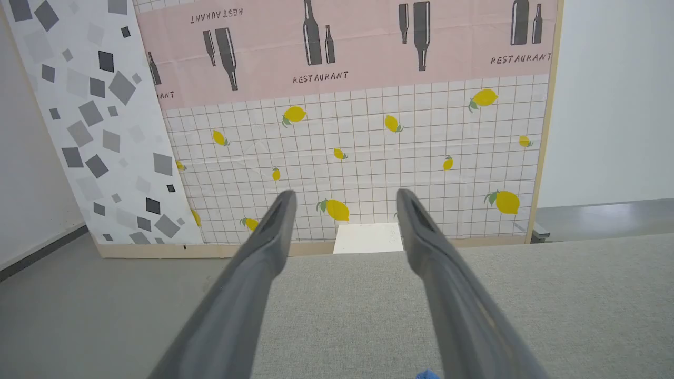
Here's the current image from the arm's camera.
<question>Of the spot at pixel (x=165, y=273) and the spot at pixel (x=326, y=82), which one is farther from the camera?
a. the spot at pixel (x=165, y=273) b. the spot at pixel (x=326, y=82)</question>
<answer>a.</answer>
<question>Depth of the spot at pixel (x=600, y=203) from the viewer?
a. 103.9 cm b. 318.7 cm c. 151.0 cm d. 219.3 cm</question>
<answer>a.</answer>
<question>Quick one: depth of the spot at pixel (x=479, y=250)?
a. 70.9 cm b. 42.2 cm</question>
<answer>b.</answer>
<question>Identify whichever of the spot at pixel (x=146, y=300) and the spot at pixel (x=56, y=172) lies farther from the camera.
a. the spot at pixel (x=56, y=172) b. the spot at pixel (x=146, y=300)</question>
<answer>a.</answer>
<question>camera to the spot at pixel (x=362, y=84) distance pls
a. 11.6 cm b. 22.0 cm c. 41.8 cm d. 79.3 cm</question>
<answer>d.</answer>
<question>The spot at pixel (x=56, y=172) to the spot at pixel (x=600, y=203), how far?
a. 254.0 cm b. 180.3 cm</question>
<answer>a.</answer>
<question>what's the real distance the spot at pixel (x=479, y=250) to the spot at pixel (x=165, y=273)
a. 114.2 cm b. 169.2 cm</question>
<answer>a.</answer>
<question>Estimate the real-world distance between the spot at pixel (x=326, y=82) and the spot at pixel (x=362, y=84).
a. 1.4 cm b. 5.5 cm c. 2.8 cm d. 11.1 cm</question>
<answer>d.</answer>
